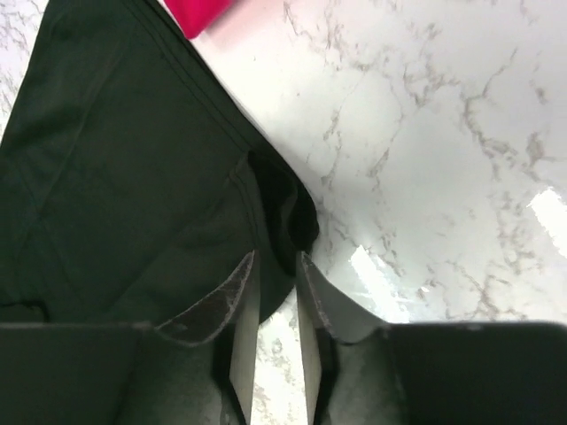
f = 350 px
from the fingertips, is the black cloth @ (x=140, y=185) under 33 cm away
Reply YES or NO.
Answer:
YES
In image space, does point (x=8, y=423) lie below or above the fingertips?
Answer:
below
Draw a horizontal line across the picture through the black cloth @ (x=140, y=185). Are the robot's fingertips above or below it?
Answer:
below
